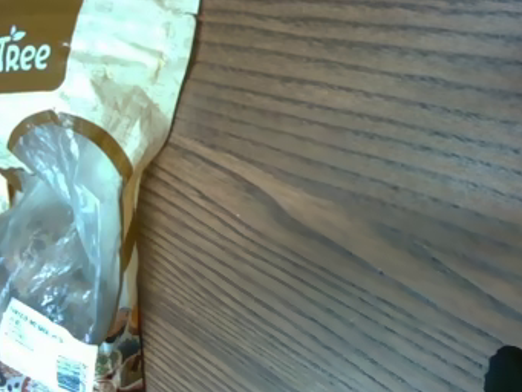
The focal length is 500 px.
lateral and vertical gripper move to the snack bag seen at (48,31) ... left: 0.079m and up: 0.047m
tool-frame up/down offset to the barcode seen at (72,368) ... down: 0.088m
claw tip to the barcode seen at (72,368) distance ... 0.147m
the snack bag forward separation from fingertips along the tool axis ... 0.126m
